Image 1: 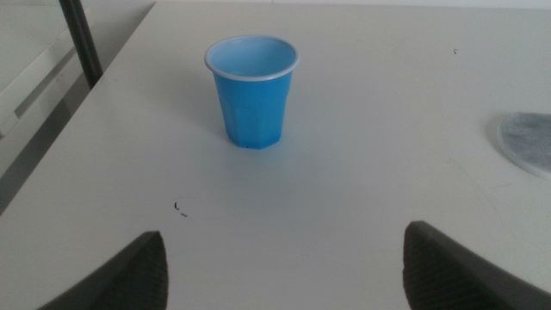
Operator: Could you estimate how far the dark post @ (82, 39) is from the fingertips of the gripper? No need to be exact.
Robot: 38 centimetres.
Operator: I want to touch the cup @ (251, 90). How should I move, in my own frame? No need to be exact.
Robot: Left: 2 centimetres; up: 1 centimetre; forward: 19 centimetres.
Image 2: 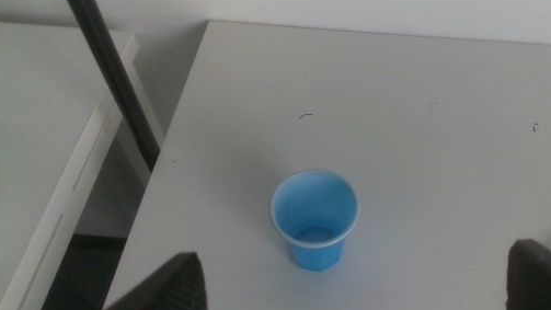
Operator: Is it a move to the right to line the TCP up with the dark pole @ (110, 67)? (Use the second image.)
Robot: No.
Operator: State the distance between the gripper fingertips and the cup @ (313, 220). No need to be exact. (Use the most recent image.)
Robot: 35 centimetres.
